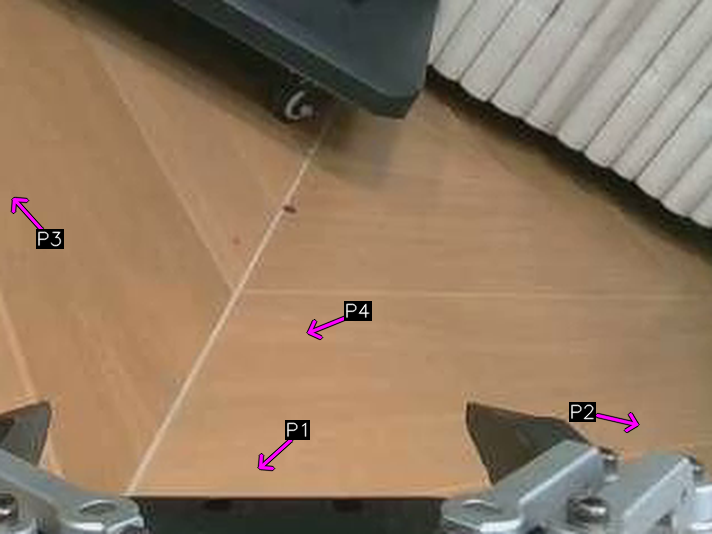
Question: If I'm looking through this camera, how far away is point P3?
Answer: 45.5 centimetres.

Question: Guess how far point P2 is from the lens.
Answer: 63.9 centimetres.

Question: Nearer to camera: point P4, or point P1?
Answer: Point P1.

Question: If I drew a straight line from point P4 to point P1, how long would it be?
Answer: 11.5 centimetres.

